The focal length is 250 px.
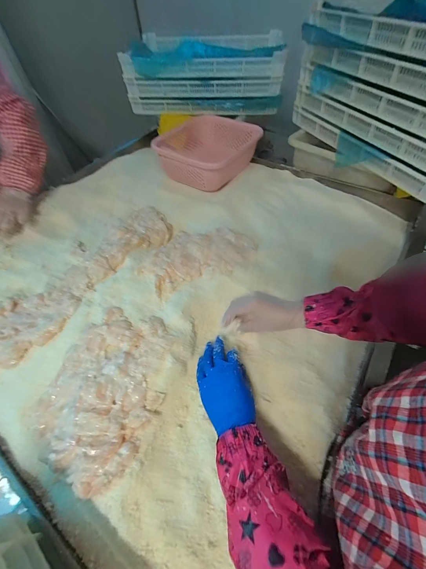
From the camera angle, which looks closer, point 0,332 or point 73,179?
point 0,332

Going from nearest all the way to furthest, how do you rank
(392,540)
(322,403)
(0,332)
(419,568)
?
(419,568)
(392,540)
(322,403)
(0,332)

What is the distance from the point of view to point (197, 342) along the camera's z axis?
0.453m

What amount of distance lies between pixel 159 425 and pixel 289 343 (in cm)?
25.9

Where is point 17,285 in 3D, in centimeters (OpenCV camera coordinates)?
(-41.7, 0.2, 52.2)

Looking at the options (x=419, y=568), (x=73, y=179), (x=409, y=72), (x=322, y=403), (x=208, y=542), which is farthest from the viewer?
(x=73, y=179)

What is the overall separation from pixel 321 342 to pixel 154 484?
0.357 metres

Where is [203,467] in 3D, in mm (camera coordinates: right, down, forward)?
(-13, 267, 358)

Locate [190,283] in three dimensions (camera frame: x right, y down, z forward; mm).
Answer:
(-47, -2, 512)

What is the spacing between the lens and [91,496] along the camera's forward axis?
0.323m

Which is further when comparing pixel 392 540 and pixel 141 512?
pixel 141 512

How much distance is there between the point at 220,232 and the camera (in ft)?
1.986

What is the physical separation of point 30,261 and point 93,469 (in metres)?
0.463

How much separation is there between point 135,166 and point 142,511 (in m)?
0.864

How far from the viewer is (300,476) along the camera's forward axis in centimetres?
34.6

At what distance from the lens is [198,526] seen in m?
0.322

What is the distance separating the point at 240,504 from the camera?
247mm

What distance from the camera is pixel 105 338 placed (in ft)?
1.390

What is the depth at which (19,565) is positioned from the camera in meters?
0.269

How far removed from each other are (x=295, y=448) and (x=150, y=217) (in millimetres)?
575

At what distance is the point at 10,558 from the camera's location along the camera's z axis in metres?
0.268

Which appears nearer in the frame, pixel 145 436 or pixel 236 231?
pixel 145 436

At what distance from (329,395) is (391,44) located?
754 mm
